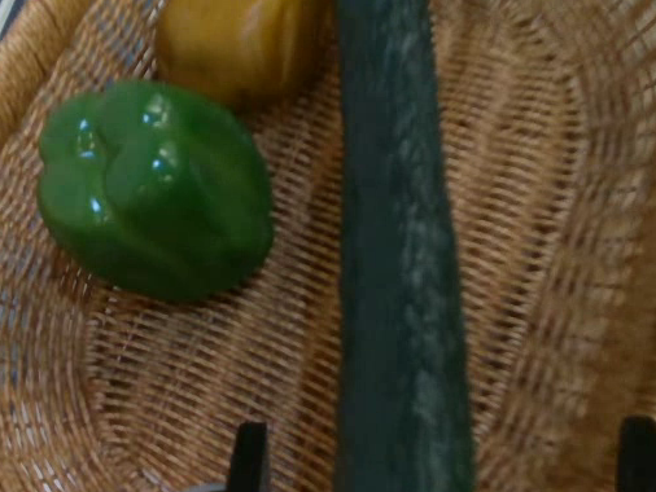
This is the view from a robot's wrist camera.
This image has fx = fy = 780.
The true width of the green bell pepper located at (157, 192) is 88 millimeters.
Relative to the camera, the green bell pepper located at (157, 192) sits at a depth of 257 millimeters.
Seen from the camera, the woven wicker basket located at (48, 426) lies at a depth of 307 millimeters.
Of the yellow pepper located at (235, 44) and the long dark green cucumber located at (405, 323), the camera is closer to the long dark green cucumber.
